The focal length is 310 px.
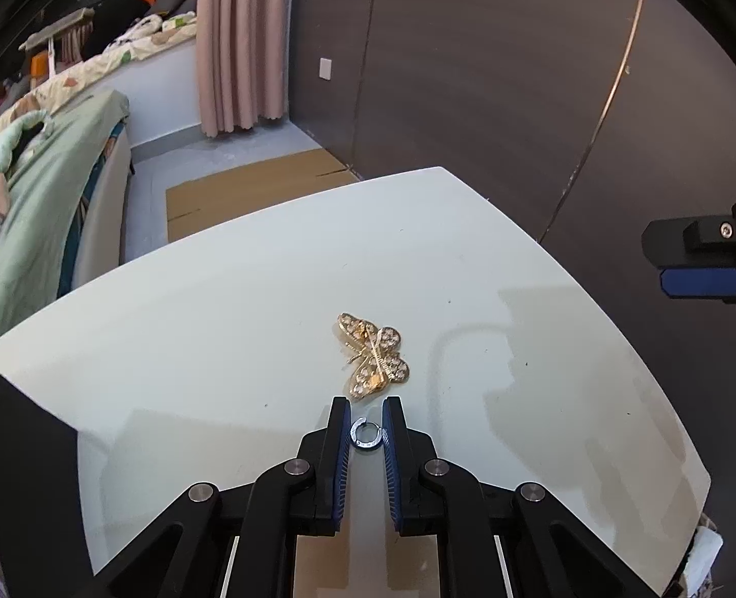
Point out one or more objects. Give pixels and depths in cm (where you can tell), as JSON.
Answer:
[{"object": "small silver ring", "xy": [364, 433]}, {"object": "gold butterfly brooch", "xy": [373, 356], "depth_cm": 14.0}, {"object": "dark wall", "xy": [489, 98], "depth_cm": 52.4}, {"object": "black jewelry box", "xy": [15, 461]}, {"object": "white table", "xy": [239, 297], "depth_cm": 15.7}]

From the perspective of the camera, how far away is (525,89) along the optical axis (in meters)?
0.446

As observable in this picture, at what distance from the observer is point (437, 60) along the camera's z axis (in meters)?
0.582

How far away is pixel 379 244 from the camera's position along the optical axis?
0.632 ft

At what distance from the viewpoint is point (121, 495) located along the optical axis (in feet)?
0.274

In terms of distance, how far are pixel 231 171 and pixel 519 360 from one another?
124.1 cm

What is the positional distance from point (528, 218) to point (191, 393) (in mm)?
641

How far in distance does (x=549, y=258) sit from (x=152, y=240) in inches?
40.49

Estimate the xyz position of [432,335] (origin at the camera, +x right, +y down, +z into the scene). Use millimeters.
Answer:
(33, 18, 155)

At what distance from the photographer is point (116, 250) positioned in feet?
1.981

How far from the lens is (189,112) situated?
45.66 inches

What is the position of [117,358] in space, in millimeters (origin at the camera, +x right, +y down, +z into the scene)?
(-131, 28, 124)

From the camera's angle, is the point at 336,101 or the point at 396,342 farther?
the point at 336,101

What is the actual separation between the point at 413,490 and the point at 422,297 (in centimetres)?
11.4

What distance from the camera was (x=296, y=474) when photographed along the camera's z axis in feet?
0.232

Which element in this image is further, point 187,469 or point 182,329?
point 182,329

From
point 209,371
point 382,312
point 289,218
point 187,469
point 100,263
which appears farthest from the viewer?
point 100,263

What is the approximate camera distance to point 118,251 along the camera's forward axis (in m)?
0.623
